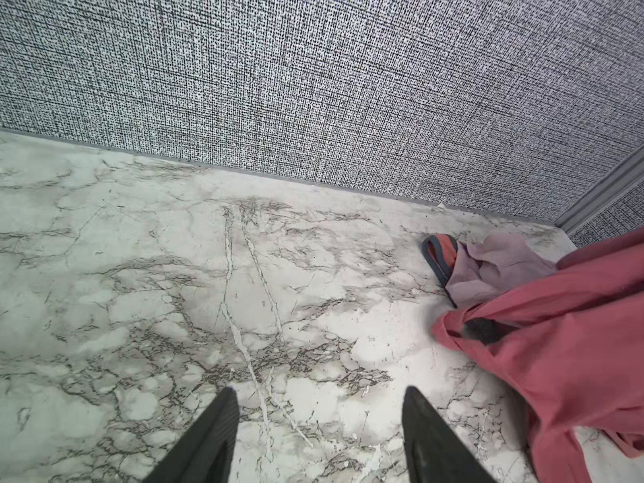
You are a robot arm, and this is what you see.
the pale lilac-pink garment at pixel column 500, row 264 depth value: 38.6 cm
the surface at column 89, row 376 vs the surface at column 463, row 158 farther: the surface at column 463, row 158
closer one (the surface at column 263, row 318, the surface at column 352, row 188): the surface at column 263, row 318
